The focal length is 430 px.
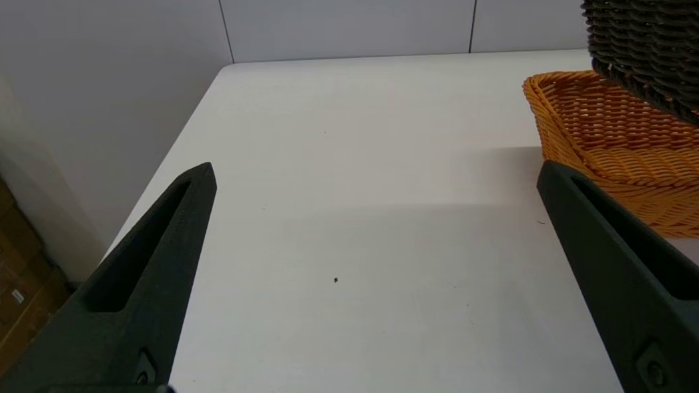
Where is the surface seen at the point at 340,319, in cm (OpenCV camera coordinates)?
(-0.7, 9.6, 33.8)

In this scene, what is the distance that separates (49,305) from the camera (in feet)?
3.848

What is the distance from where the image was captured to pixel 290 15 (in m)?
0.684

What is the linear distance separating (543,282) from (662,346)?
0.305 meters

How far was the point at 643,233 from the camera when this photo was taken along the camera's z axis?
0.287 feet

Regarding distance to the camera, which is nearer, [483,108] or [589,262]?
[589,262]

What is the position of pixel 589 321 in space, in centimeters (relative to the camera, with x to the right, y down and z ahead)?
(18.2, 9.5, 32.4)

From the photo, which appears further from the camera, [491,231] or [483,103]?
[483,103]

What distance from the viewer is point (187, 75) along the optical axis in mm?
758

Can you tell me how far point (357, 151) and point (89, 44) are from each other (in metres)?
0.537

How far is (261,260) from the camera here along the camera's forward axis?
0.388 m

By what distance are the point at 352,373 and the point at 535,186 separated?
0.277m

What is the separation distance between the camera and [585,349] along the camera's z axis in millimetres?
308

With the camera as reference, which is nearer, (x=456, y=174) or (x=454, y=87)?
(x=456, y=174)

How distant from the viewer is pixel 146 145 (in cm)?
86.2

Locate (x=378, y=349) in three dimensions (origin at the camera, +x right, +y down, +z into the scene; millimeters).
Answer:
(21, 112, 317)

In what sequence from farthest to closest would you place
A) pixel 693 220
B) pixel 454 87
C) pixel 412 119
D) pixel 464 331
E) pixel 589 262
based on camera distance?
pixel 454 87, pixel 412 119, pixel 693 220, pixel 464 331, pixel 589 262

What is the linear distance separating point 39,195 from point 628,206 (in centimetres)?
116.4

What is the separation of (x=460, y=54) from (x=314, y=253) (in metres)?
0.486

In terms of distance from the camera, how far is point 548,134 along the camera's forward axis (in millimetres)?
384

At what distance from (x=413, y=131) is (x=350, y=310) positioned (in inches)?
10.76

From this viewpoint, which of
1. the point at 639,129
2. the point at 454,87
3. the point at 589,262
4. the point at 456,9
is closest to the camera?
the point at 589,262

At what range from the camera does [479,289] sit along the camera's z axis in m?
0.353
